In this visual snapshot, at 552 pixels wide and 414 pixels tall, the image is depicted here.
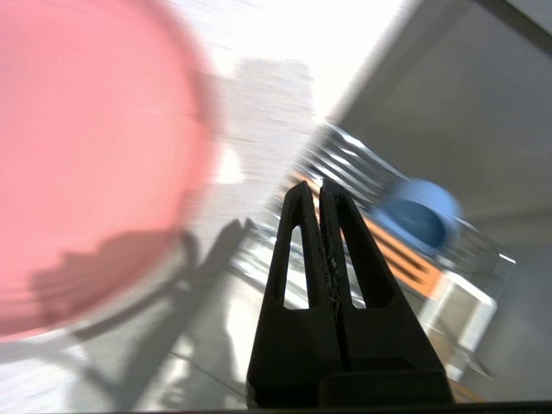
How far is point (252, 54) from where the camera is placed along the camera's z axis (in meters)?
0.23

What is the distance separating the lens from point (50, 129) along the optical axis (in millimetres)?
215

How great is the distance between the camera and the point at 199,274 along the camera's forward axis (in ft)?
0.69

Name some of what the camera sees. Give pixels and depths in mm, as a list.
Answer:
- pink plate (37, 167): 212 mm

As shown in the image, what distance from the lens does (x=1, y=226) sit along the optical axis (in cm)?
20.4

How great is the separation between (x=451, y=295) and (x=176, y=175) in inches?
18.09

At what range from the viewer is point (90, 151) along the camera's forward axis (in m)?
0.22

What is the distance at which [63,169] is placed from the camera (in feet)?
0.70

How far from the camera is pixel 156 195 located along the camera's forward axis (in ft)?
0.70

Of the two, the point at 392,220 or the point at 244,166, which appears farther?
the point at 392,220

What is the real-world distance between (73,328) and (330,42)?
22.5 cm

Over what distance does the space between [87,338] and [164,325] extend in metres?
0.04

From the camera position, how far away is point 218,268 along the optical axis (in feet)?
0.70

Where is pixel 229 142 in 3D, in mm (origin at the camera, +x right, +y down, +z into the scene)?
(-28, -38, 225)

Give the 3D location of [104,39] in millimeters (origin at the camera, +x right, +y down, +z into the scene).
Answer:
(-99, -97, 221)

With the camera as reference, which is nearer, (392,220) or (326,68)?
(326,68)

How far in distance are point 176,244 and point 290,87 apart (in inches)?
4.61
